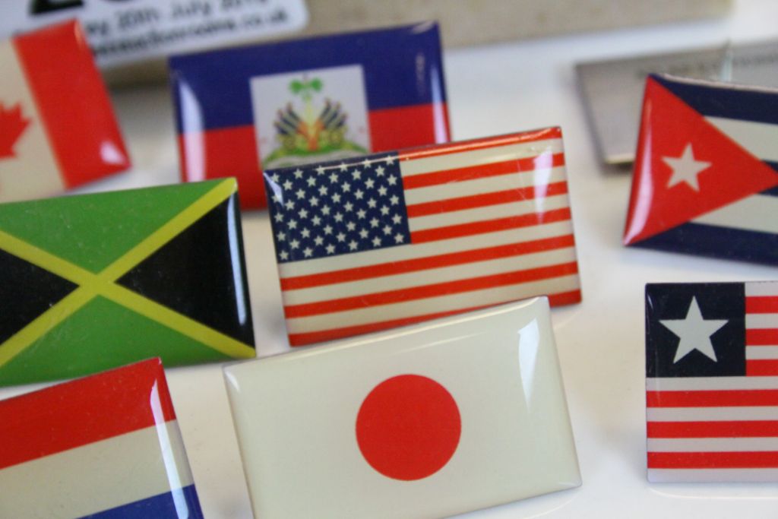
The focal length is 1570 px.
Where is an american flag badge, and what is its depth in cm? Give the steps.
Pixel: (421, 235)
Edges: (276, 258), (568, 207)
Span in the image = √((568 − 276)² + (258 − 207)²) = 296 px
Physical span ≈ 2.4 cm
Depth = focal length × physical span / span in the image = 1570 × 2.4 / 296 = 12.7 cm
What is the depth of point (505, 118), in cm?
15.3
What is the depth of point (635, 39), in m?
0.162
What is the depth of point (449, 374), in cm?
11.2
